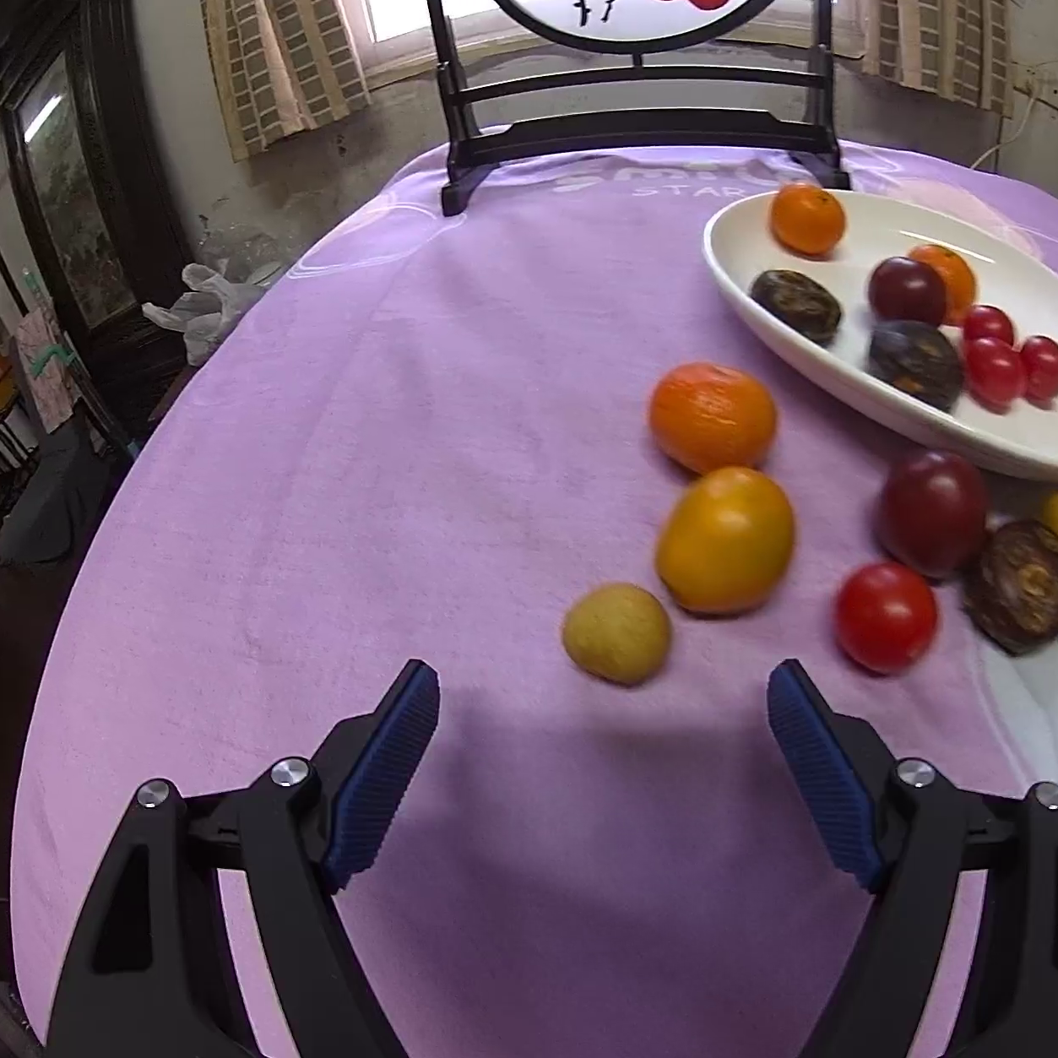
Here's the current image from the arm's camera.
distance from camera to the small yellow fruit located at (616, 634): 12.3cm
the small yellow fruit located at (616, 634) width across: 2.8cm
